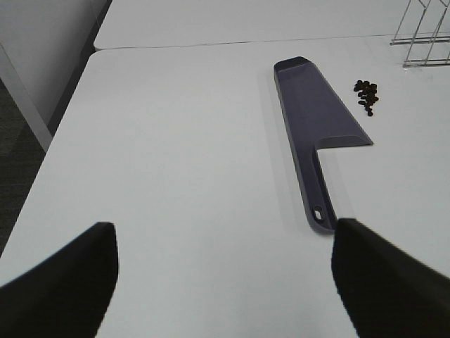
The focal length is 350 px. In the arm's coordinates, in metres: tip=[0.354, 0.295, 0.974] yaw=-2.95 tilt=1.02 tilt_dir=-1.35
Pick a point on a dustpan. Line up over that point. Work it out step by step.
Dustpan: at (317, 126)
Spot straight below the gripper: below the picture
Error right in the picture ≈ 0.131 m
Error up in the picture ≈ 0.291 m
Picture right, in the arm's axes = (cos(yaw), sin(yaw)) = (cos(-2.95), sin(-2.95)) = (-0.982, -0.190)
Picture up, in the arm's axes = (-sin(yaw), cos(yaw)) = (0.190, -0.982)
Move = error right × picture right + error up × picture up = 0.131 × (-0.982, -0.190) + 0.291 × (0.190, -0.982) = (-0.073, -0.311) m
Target = tip + move = (0.354, 0.295) + (-0.073, -0.311) = (0.281, -0.016) m
Length of the move = √((-0.073)² + (-0.311)²) = 0.319 m
Already lined up (within 0.02 m)? 0.319 ≥ 0.02, so no
